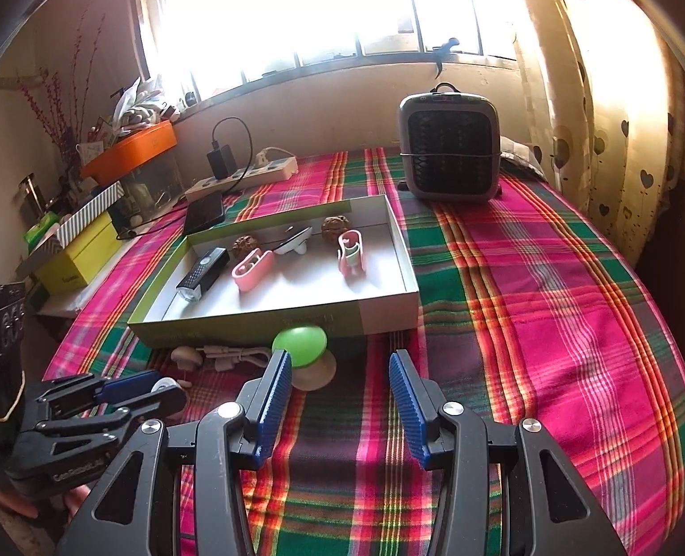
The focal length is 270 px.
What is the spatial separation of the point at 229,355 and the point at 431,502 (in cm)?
16.4

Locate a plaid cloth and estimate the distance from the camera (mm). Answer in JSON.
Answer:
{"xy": [540, 300], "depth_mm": 177}

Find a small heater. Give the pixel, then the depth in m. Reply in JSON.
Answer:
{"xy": [451, 152], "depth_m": 0.267}

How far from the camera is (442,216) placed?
29.1 centimetres

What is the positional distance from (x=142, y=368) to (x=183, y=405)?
0.093m

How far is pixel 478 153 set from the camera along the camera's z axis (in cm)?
25.5

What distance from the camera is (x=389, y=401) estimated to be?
0.148 metres

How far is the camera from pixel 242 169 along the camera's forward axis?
53.3 cm

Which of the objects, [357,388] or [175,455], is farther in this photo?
[357,388]

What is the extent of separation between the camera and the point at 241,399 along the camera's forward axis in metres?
0.083

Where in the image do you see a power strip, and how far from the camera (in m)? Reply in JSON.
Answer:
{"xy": [250, 176], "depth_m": 0.484}

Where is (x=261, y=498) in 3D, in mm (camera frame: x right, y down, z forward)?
(-44, 121, 110)

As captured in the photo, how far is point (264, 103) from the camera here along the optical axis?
1.764 feet

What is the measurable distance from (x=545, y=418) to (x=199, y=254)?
379 mm

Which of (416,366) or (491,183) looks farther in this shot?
(491,183)

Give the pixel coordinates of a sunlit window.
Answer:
(296, 24)

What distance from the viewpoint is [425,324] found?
0.185m

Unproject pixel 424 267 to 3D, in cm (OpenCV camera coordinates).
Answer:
(7.1, -0.9, 23.0)

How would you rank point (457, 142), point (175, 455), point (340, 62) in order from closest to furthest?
point (175, 455), point (457, 142), point (340, 62)

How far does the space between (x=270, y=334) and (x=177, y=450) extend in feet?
0.404

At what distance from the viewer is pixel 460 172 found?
277mm
